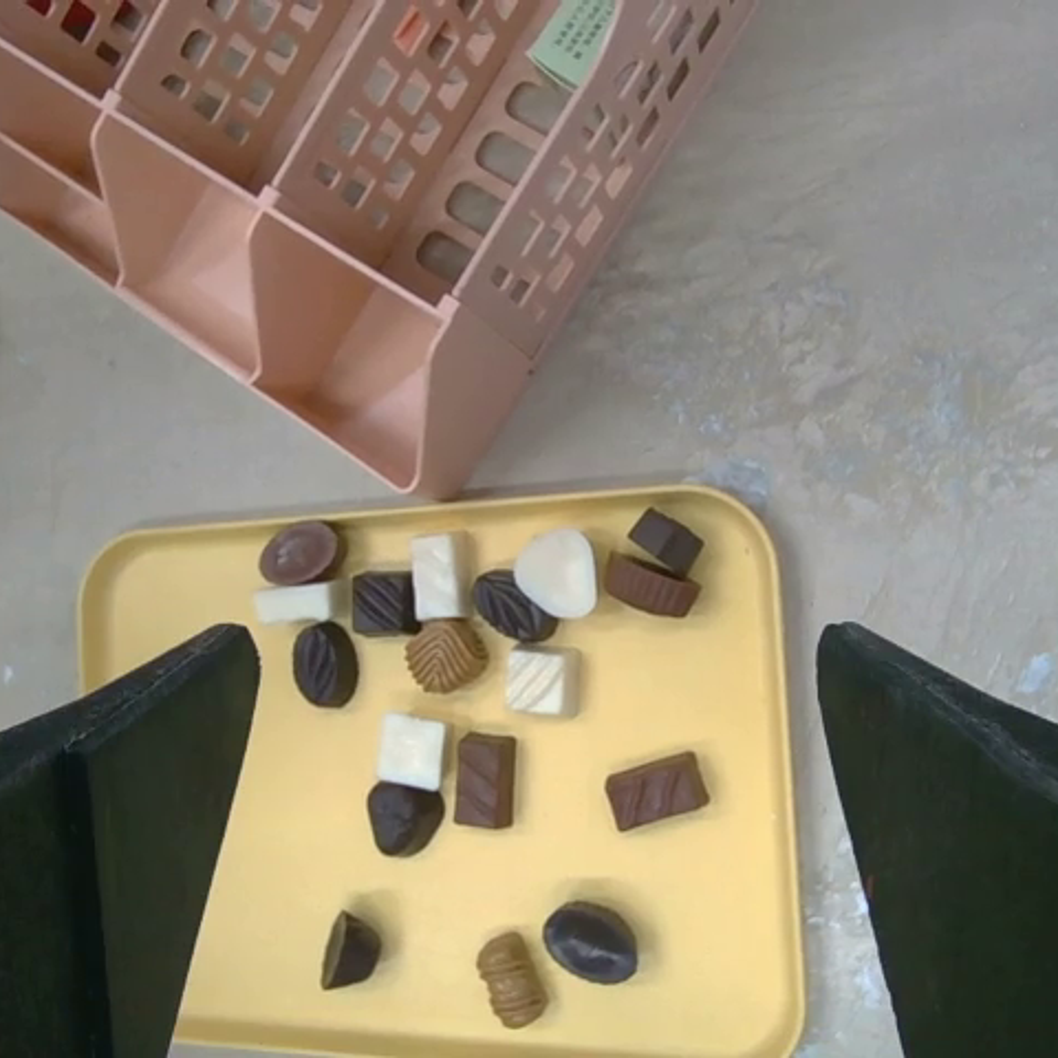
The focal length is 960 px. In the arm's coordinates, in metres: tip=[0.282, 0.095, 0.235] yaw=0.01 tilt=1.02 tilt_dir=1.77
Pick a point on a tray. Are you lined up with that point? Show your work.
Tray: pixel (686, 677)
Spot straight below the gripper: (711, 641)
Error right in the picture: about -0.009 m
Error up in the picture: about -0.014 m
Picture right, in the arm's axes = (cos(yaw), sin(yaw)) = (cos(0.01), sin(0.01)) = (1.000, 0.010)
Picture up, in the arm's axes = (-sin(yaw), cos(yaw)) = (-0.010, 1.000)
Move = error right * picture right + error up * picture up = -0.009 * (1.000, 0.010) + (-0.014) * (-0.010, 1.000) = (-0.009, -0.014) m
New position = tip + move = (0.282, 0.095) + (-0.009, -0.014) = (0.273, 0.081) m
Length of the move = sqrt((-0.009)^2 + (-0.014)^2) = 0.017 m
Lined up (within 0.02 m)? 0.017 < 0.02, so yes
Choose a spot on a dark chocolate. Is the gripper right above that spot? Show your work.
Dark chocolate: pixel (587, 935)
Spot straight below the gripper: (711, 641)
Error right in the picture: about -0.045 m
Error up in the picture: about -0.108 m
Picture right, in the arm's axes = (cos(yaw), sin(yaw)) = (cos(0.01), sin(0.01)) = (1.000, 0.010)
Picture up, in the arm's axes = (-sin(yaw), cos(yaw)) = (-0.010, 1.000)
Move = error right * picture right + error up * picture up = -0.045 * (1.000, 0.010) + (-0.108) * (-0.010, 1.000) = (-0.044, -0.108) m
New position = tip + move = (0.282, 0.095) + (-0.044, -0.108) = (0.238, -0.013) m
Length of the move = sqrt((-0.044)^2 + (-0.108)^2) = 0.117 m
Lined up (within 0.02 m)? 0.117 >= 0.02, so no
